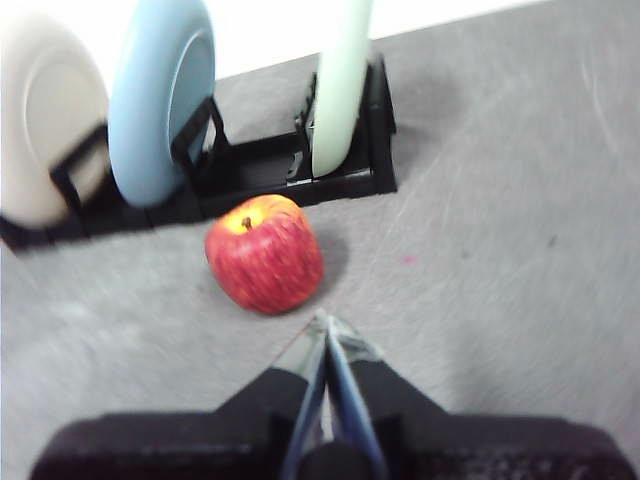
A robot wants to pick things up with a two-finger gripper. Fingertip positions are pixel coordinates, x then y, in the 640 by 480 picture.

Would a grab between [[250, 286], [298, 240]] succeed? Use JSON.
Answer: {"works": false, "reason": "too_narrow"}

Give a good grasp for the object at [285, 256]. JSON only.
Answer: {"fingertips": [[202, 289], [327, 229]]}

